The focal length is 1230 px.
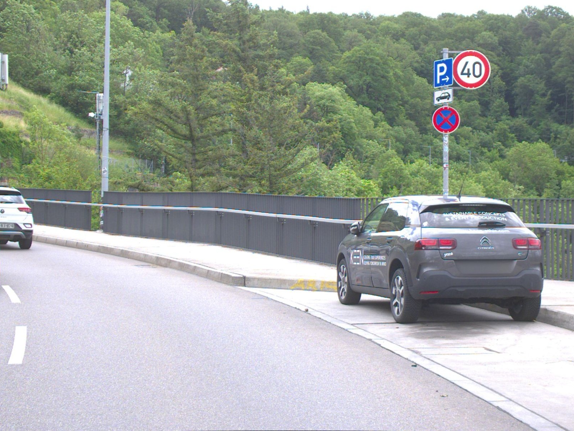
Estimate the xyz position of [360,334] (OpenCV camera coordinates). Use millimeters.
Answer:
(803, 1283, 13409)

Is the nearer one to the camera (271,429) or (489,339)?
(271,429)

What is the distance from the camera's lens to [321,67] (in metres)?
47.5

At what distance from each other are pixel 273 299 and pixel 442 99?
13.4 ft

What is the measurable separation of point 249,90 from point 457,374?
36.6 m

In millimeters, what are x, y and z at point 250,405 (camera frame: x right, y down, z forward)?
(-256, 1342, 8761)

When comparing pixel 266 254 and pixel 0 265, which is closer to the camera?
pixel 0 265

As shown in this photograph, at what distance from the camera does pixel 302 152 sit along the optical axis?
40.3 m

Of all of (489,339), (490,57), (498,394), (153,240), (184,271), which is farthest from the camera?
(153,240)

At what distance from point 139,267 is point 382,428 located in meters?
16.8

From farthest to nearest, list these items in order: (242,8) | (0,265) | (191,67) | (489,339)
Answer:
1. (191,67)
2. (242,8)
3. (0,265)
4. (489,339)

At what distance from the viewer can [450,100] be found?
743 inches

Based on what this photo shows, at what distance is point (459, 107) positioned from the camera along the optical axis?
18.7m

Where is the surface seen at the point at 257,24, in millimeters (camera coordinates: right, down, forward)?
(-1126, -7258, 47009)

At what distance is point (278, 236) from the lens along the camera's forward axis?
88.9 ft

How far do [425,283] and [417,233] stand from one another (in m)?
0.65

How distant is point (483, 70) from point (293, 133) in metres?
22.7

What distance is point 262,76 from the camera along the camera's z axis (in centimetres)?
4540

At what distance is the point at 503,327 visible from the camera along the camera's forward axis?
14.1 meters

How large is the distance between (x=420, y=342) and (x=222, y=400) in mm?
4175

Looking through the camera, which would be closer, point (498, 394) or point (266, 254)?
point (498, 394)

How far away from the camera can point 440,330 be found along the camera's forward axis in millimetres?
13698

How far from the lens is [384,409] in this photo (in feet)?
28.5
